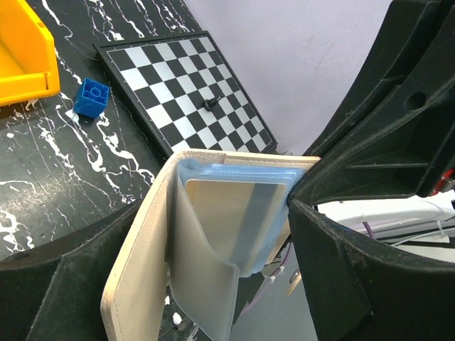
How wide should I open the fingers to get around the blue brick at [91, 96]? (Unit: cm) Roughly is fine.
about 4 cm
